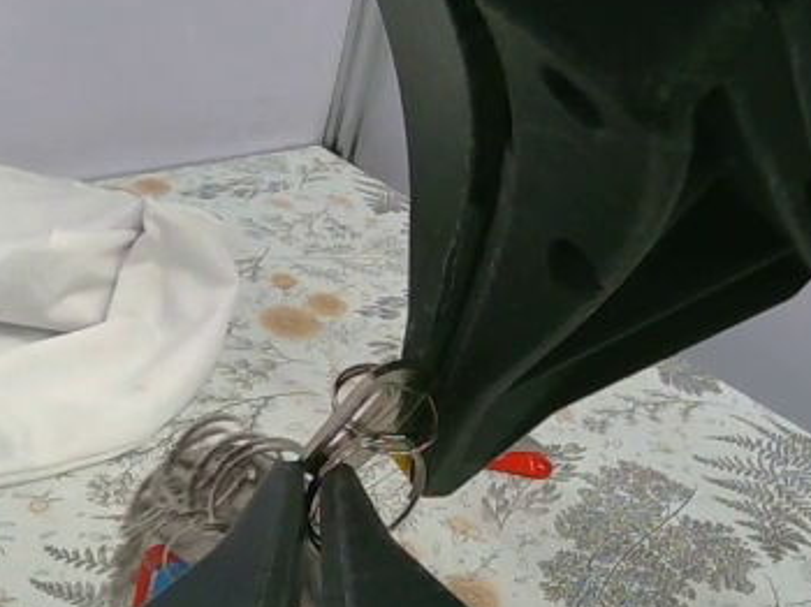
The white cloth near <52, 306> sits 15.6 inches from the gripper's fingertips.
